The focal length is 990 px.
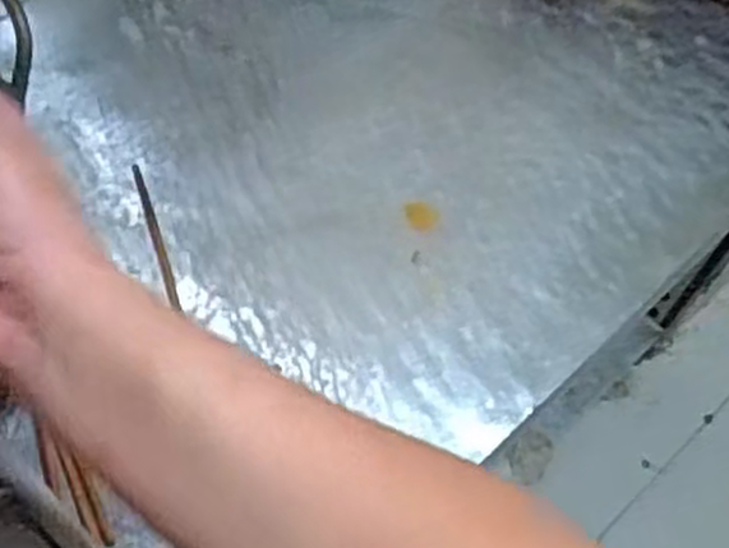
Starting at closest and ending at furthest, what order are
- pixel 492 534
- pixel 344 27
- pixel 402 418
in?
pixel 492 534 < pixel 402 418 < pixel 344 27

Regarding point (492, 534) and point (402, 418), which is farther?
point (402, 418)

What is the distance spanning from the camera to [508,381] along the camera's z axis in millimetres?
772

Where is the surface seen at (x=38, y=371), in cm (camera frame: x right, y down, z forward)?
(-12.6, 3.8, 38.2)

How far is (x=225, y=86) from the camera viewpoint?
90.3cm

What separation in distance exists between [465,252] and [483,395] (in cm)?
12.9

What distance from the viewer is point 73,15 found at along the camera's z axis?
911 millimetres

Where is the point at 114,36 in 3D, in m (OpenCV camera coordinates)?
(-0.230, -0.218, 0.911)

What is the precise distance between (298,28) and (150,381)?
0.644m

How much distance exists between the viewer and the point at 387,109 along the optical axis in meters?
0.901

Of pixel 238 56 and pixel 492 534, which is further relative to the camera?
pixel 238 56

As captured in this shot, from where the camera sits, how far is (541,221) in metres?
0.852

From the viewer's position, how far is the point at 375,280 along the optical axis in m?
0.805

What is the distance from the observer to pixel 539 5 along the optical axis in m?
0.969

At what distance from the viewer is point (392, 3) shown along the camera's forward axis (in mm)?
972

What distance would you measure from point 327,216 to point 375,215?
4.1cm

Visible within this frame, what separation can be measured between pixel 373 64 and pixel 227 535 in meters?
0.642

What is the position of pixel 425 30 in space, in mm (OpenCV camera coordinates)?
(58, -233, 954)

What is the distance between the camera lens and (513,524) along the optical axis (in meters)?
0.358

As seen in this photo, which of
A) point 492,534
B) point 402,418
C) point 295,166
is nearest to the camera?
point 492,534

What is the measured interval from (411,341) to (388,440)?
408 mm

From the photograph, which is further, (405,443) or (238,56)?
(238,56)

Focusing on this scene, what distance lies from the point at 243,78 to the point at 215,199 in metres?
0.134
